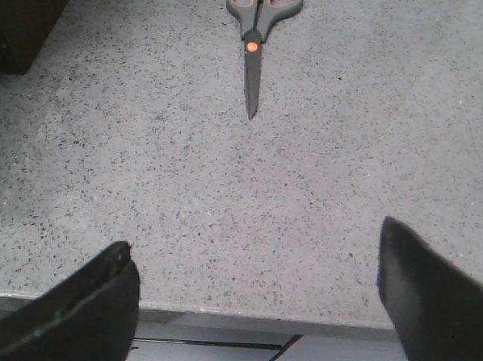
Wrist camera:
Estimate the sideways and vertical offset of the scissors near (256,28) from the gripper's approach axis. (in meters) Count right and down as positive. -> (-0.002, -0.053)
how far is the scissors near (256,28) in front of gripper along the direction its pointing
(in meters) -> 0.307
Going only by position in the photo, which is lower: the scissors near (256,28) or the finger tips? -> the finger tips
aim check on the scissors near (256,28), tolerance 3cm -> no
